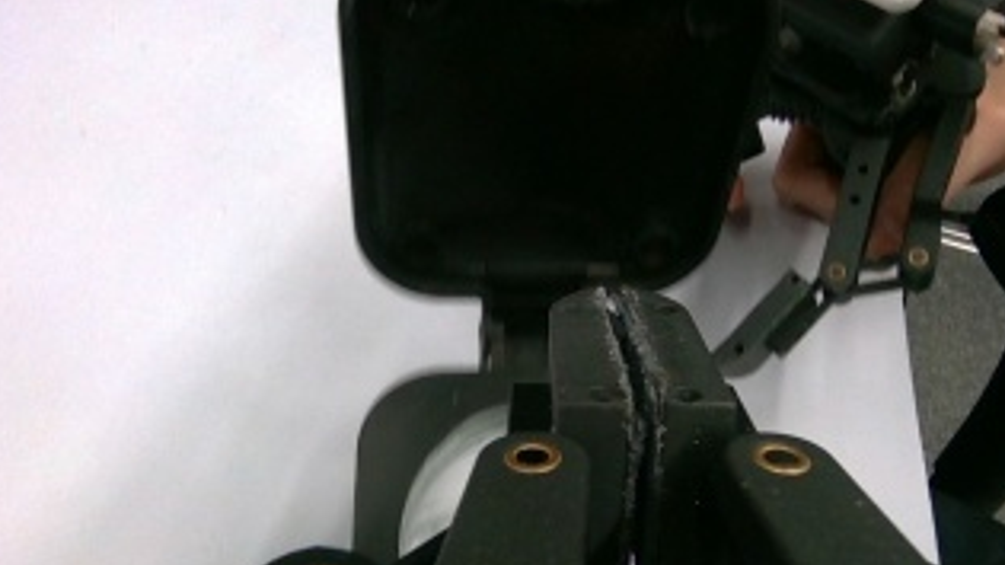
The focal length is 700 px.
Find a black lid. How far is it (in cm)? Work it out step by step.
Location: (550, 103)
Endpoints: (349, 108), (754, 108)
Size in the image = 754 - 349 = 405 px
True size: about 7.2 cm
Depth = focal length * true size / size in the image = 700 * 7.2 / 405 = 12.4 cm
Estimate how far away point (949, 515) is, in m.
0.36
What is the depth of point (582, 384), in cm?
8.6
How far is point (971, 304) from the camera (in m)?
1.18
